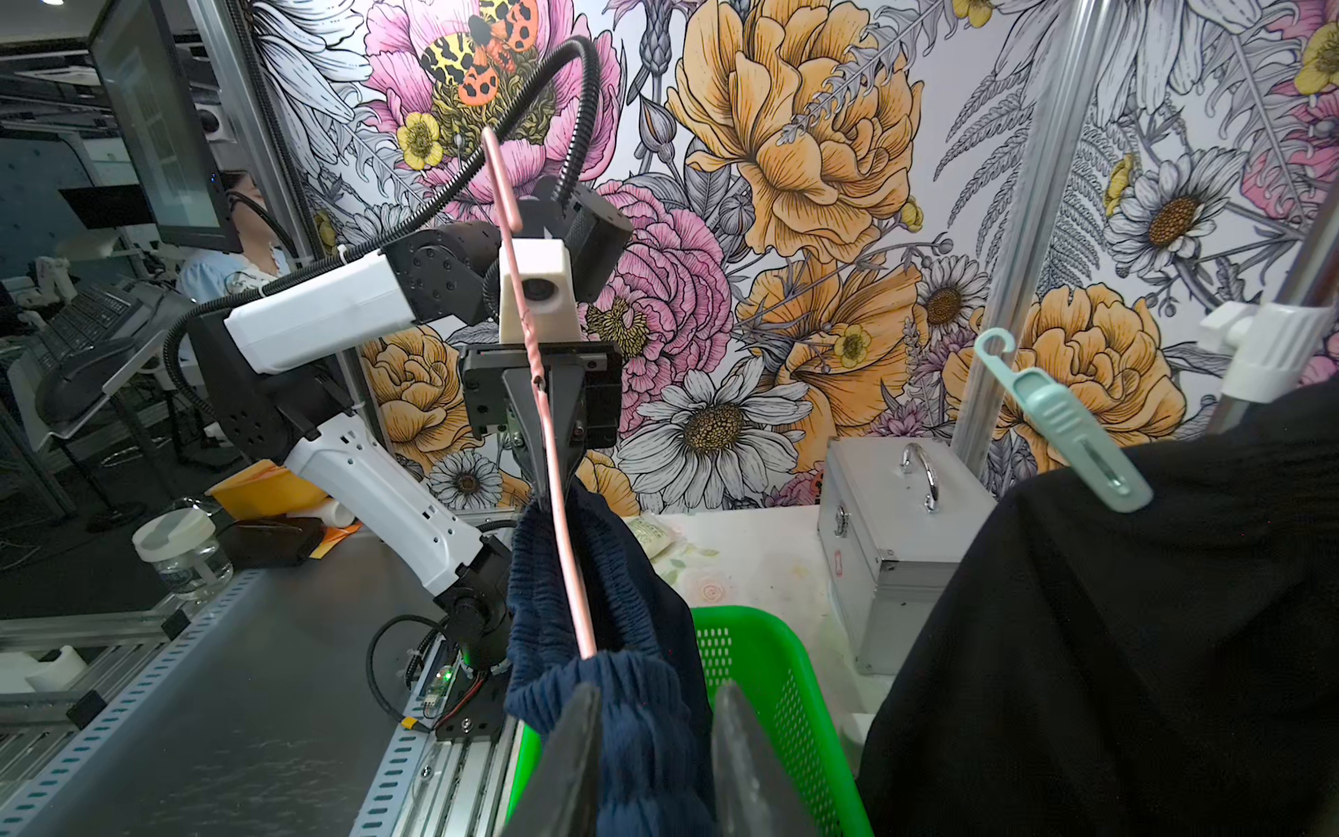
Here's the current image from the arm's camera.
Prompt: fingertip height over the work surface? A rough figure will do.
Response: 16 inches

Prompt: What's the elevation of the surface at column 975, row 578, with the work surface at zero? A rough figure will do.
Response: 13 inches

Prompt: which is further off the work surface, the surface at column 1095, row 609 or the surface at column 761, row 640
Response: the surface at column 1095, row 609

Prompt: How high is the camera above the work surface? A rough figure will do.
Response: 19 inches

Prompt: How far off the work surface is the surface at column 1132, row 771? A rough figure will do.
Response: 10 inches

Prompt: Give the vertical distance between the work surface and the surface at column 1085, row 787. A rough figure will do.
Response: 10 inches

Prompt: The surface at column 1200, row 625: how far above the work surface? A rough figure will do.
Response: 13 inches

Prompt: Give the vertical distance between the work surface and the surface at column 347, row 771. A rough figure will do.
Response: 0 inches

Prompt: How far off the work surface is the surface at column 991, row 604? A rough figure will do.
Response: 13 inches

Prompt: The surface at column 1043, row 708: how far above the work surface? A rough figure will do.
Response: 11 inches

